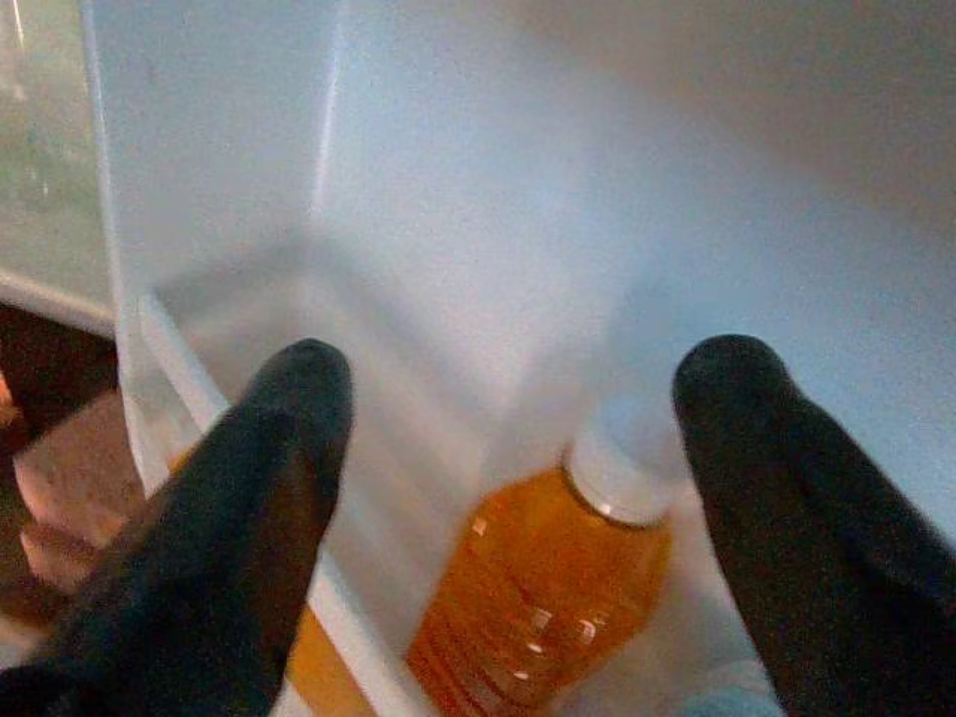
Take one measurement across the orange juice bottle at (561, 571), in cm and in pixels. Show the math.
Actual size ≈ 5.2 cm
Edges: (492, 493), (624, 642)
Size in the image = sqrt((624 - 492)^2 + (642 - 493)^2) = 199 px
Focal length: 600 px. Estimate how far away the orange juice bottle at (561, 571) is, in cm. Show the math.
Depth = focal length * actual size / size in the image = 600 * 5.2 / 199 = 15.7 cm
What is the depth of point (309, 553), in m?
0.08
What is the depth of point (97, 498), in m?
0.41
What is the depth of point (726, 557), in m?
0.08
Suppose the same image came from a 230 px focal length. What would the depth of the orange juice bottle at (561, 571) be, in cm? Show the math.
Depth = focal length * actual size / size in the image = 230 * 5.2 / 199 = 6.0 cm
